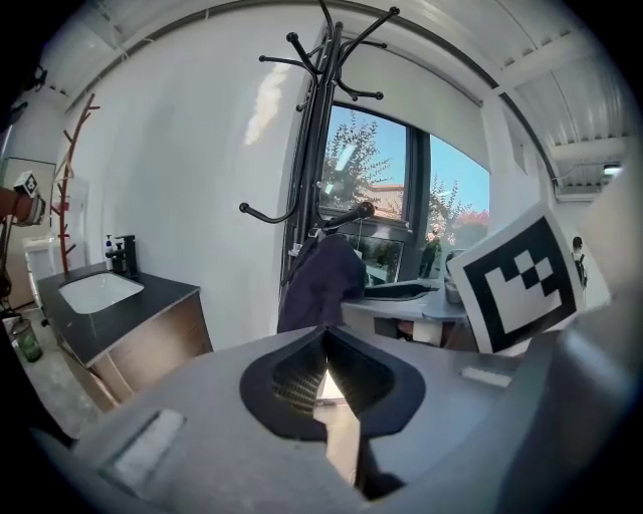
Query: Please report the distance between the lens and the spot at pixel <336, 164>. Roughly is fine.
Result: 768 mm
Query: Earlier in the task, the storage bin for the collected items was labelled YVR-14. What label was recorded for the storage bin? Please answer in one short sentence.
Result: The storage bin was labelled YVR-14.
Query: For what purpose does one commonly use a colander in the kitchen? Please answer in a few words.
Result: Draining water from food
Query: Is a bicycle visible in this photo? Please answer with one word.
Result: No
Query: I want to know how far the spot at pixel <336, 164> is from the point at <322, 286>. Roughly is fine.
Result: 813 mm
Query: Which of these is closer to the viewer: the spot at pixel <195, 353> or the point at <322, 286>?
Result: the point at <322, 286>
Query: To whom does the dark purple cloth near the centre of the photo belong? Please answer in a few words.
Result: The photo cannot show this.
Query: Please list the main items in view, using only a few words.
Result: Coat stands, sink, faucet, window, black-and-white marker
